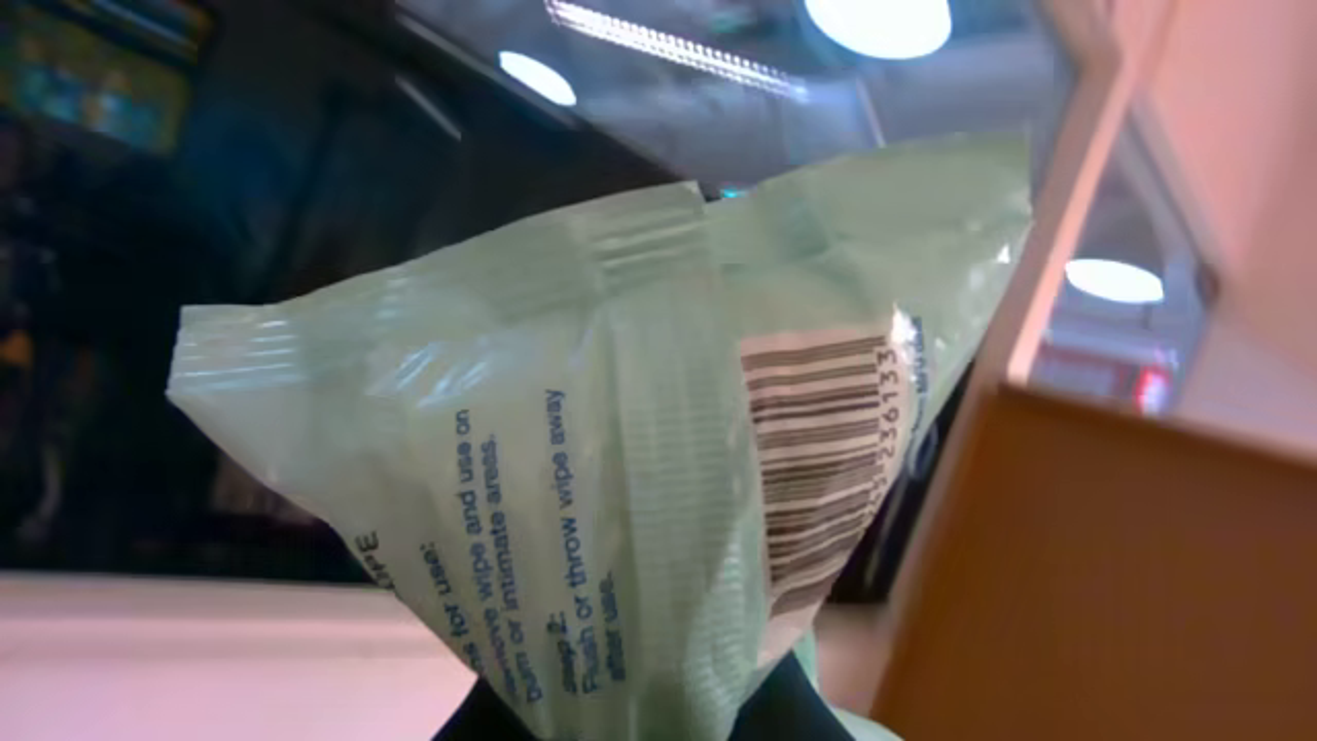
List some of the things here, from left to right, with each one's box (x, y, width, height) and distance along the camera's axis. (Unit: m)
- black television screen: [0, 0, 673, 583], 0.423 m
- round ceiling light: [498, 51, 78, 56], 0.493 m
- round ceiling light: [1066, 259, 99, 46], 1.107 m

